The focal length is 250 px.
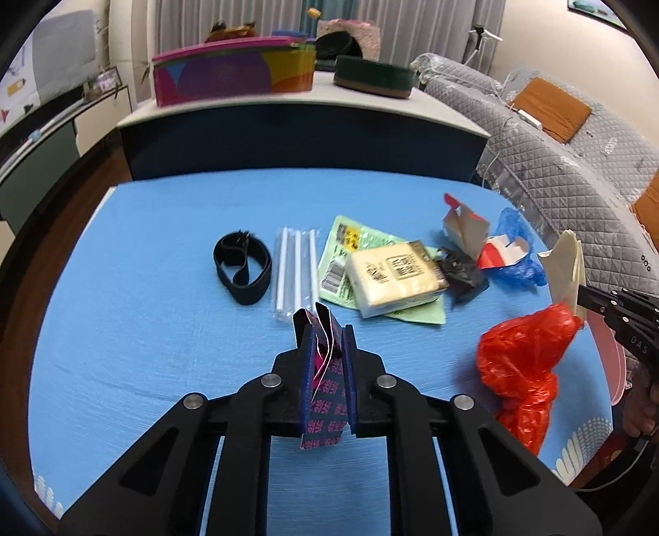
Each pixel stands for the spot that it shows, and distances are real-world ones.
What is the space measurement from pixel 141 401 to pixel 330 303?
0.17 m

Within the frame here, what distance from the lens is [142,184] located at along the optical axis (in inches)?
11.15

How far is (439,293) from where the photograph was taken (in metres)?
0.20

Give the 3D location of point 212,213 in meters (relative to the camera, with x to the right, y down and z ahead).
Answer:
(-0.131, -0.062, 0.257)

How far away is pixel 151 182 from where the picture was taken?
288 mm

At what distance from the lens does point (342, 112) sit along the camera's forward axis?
28.7 cm

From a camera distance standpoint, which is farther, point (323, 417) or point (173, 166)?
point (173, 166)

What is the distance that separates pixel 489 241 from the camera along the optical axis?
0.861 feet

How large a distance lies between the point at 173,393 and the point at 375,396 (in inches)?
5.92

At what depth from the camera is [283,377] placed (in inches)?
3.35

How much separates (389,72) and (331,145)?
17.3 centimetres

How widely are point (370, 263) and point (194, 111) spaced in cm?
29.8

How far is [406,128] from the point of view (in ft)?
1.01

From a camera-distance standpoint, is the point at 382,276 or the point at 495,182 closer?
the point at 382,276

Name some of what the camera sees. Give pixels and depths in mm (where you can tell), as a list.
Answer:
- black band (243,268)
- crumpled black wrapper (461,270): 213 mm

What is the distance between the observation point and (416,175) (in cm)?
37.5

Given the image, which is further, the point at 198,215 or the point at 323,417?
the point at 198,215

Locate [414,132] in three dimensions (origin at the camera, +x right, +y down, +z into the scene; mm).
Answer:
(122, -196, 313)
